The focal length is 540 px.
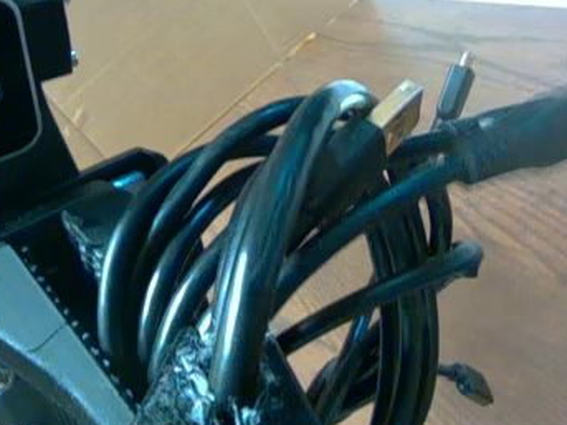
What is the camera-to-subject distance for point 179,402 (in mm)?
70

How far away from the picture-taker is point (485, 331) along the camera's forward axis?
50.9 cm

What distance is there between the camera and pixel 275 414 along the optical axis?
2.74 inches

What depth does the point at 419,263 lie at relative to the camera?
0.126 meters

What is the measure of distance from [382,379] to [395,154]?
0.055 meters

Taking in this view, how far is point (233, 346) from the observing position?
79 millimetres

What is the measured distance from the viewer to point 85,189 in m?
0.146

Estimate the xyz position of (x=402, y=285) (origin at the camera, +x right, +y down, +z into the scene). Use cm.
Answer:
(2.6, 1.6, 12.3)

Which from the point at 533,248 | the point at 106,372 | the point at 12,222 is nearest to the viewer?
the point at 106,372

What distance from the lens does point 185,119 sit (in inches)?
39.84

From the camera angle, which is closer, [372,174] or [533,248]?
[372,174]

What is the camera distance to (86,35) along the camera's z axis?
85.9cm

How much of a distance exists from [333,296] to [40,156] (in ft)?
1.640

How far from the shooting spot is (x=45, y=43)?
0.397 feet

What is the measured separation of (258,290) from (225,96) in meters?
0.985

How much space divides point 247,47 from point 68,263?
0.937 metres

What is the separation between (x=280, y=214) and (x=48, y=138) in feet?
0.271

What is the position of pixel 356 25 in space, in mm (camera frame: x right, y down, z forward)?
(133, -350, 1013)

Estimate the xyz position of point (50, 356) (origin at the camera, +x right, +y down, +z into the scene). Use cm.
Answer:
(-4.5, 2.8, 10.1)

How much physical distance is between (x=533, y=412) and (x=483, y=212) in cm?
21.3

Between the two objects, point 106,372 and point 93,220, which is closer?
point 106,372

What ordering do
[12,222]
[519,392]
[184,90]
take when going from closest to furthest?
[12,222] → [519,392] → [184,90]
